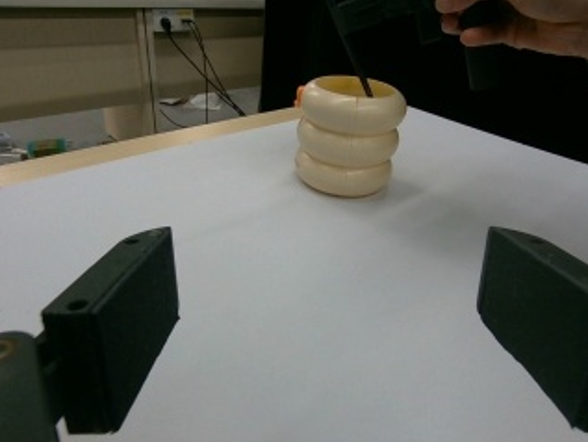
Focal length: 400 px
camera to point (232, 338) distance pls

0.244 m

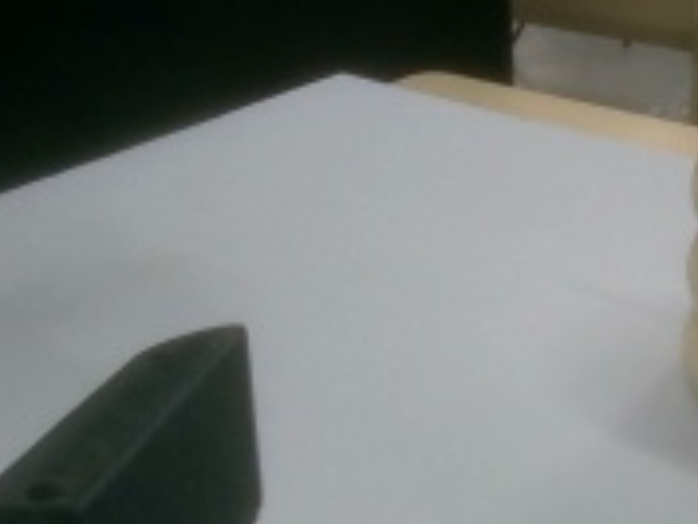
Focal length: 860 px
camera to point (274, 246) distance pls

0.468 m

